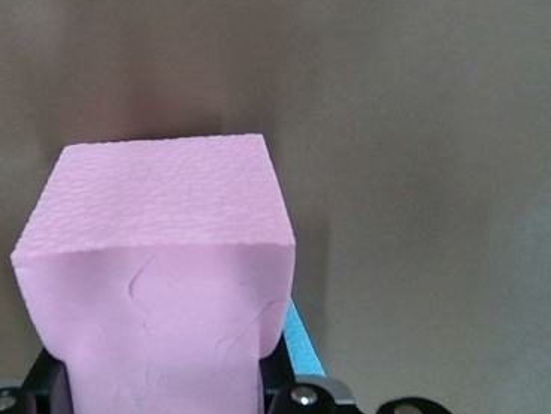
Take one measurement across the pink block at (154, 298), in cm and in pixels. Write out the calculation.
Physical size: about 5.6 cm
Opposite edges: (27, 306), (291, 291)
Size in pixels = sqrt((291 - 27)^2 + (306 - 291)^2) = 264 px
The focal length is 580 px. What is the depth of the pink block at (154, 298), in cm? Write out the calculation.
Distance = focal length * physical size / size in pixels = 580 * 5.6 / 264 = 12.3 cm
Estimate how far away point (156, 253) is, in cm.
11.7
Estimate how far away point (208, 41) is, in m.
0.17
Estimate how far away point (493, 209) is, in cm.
21.1
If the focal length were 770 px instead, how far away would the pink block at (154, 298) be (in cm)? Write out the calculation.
Distance = focal length * physical size / size in pixels = 770 * 5.6 / 264 = 16.3 cm
